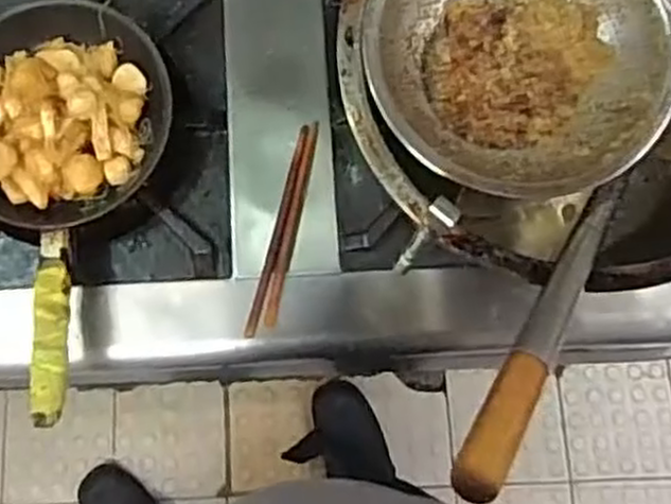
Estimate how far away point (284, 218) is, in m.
0.759
